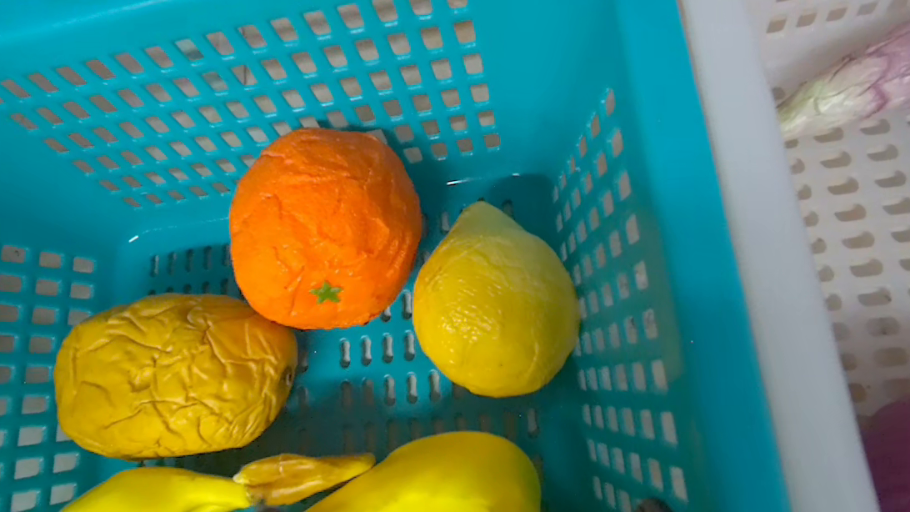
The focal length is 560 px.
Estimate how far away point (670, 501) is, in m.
0.12
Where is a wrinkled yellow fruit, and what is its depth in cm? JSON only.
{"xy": [175, 374], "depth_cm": 18.7}
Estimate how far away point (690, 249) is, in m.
0.11
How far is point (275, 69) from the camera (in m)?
0.18
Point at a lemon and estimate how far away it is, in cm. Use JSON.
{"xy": [494, 302], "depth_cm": 16.6}
